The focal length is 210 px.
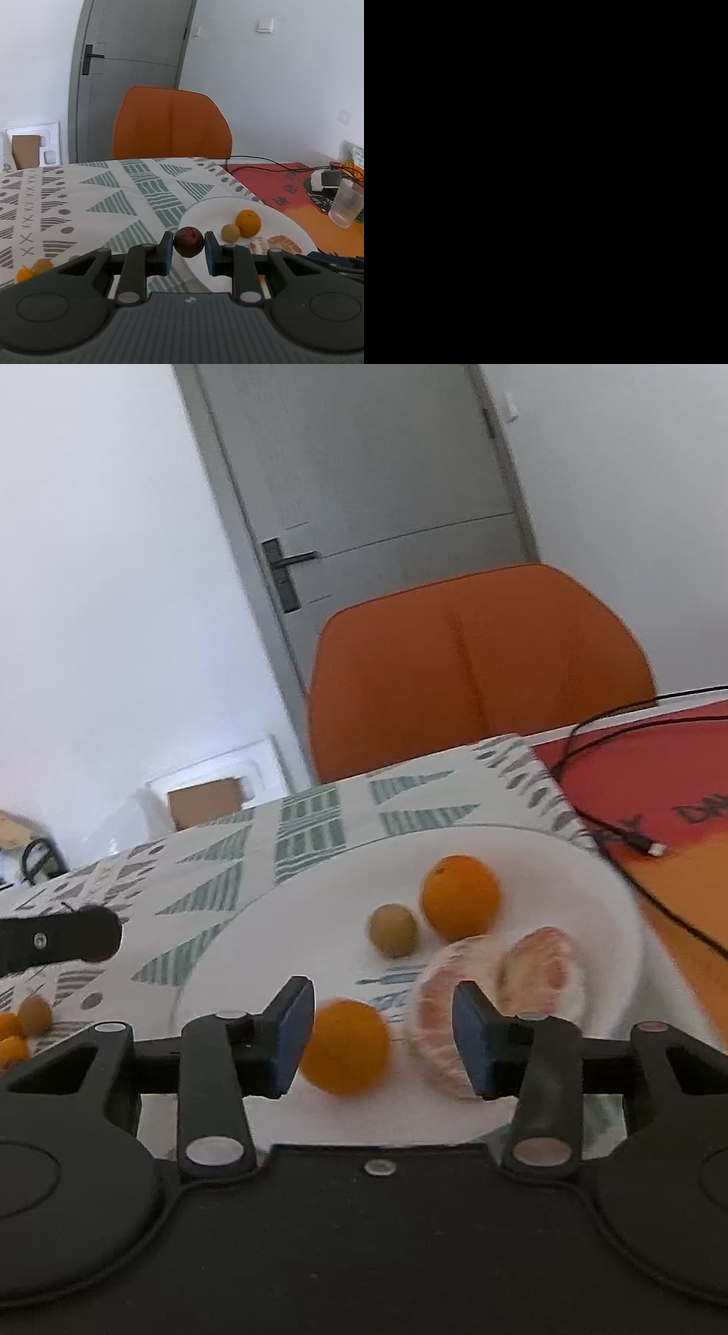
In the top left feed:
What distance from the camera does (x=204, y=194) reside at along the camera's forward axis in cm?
40.0

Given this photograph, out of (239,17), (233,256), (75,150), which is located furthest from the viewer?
(75,150)

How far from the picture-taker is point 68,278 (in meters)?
0.063

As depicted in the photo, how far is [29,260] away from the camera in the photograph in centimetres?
19.0

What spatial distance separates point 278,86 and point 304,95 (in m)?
0.150

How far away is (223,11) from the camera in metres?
1.038

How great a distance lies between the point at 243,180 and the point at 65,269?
483 millimetres

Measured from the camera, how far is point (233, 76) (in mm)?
1086

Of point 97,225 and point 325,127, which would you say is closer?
point 97,225

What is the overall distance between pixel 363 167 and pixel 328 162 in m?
0.168

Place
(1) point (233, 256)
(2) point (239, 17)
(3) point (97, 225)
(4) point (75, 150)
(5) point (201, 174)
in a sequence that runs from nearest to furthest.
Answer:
(1) point (233, 256)
(3) point (97, 225)
(5) point (201, 174)
(2) point (239, 17)
(4) point (75, 150)

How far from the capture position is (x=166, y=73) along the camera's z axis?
154.5cm

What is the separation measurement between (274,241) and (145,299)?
10.78 inches

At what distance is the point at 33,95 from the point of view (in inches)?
44.47

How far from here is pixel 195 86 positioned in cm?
144.5

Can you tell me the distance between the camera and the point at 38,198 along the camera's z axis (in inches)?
11.55

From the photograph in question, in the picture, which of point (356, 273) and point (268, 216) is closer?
point (356, 273)

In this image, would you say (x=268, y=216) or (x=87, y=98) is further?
(x=87, y=98)

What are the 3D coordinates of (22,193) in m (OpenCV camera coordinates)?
(-0.289, 0.019, 0.295)

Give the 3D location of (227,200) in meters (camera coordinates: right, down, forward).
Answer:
(0.072, 0.029, 0.330)

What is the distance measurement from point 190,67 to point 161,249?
165.7 centimetres

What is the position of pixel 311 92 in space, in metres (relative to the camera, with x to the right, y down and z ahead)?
(0.539, -0.381, 0.688)

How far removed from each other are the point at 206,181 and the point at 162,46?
145.7 centimetres
